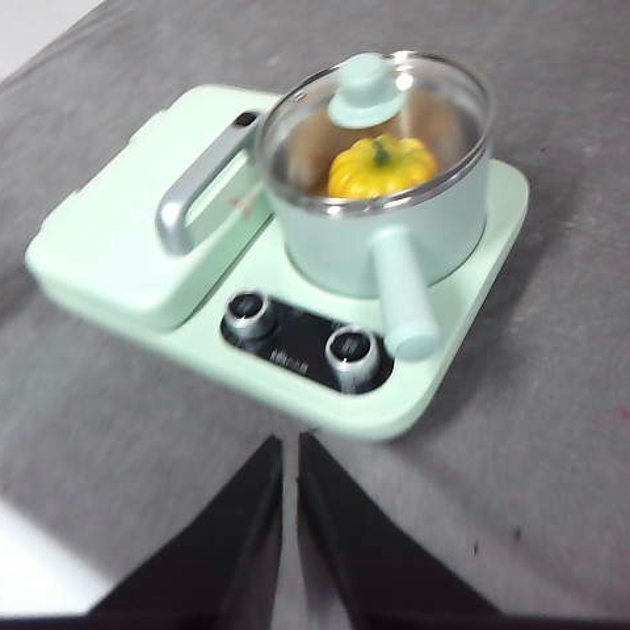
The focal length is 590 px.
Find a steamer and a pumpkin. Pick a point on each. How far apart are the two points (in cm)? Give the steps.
Steamer: pixel (382, 242), depth ≈ 36.6 cm
Pumpkin: pixel (382, 163), depth ≈ 42.5 cm
Difference in the image plane ≈ 6.4 cm
Depth difference = 42.5 - 36.6 = 5.9 cm
Total distance = sqrt(difference in the image plane^2 + depth difference^2) = sqrt(6.4^2 + 5.9^2) = 8.7 cm
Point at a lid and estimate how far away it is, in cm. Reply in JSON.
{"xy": [435, 110], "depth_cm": 41.1}
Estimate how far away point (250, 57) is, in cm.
78.5
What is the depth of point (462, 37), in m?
0.694
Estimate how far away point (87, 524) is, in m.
0.425
